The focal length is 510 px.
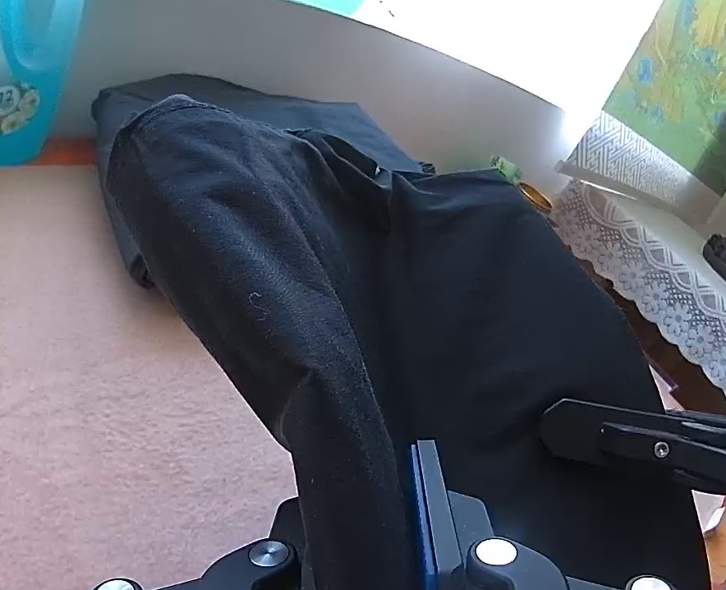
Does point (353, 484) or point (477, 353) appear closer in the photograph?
point (353, 484)

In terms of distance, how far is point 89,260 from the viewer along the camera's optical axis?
294 millimetres

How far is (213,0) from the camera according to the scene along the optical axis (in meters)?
0.378

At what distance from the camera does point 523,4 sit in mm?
637

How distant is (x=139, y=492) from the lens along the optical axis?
192mm

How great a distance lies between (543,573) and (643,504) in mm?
97

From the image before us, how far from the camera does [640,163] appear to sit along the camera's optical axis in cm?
105.0

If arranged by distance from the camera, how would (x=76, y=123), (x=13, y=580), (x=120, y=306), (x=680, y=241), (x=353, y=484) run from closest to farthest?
1. (x=353, y=484)
2. (x=13, y=580)
3. (x=120, y=306)
4. (x=76, y=123)
5. (x=680, y=241)

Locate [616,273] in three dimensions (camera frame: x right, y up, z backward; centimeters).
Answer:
(50.7, 4.9, -92.7)

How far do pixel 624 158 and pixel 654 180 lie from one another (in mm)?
243

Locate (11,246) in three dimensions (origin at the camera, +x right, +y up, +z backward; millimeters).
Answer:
(-229, 35, -272)

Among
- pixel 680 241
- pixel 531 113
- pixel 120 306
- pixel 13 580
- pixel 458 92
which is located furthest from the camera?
pixel 680 241

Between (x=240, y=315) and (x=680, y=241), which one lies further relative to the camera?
(x=680, y=241)

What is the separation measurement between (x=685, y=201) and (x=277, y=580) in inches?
66.03

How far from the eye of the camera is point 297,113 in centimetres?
43.1

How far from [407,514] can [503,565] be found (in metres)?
0.027

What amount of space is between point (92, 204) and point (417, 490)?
0.342 metres

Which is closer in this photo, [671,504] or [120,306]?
[671,504]

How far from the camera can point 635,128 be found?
0.934 meters

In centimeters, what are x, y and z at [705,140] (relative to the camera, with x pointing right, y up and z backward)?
(97.6, 46.4, -116.6)

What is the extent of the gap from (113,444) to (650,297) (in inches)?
37.56

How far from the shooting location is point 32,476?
6.79 inches

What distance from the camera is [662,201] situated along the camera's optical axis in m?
1.260
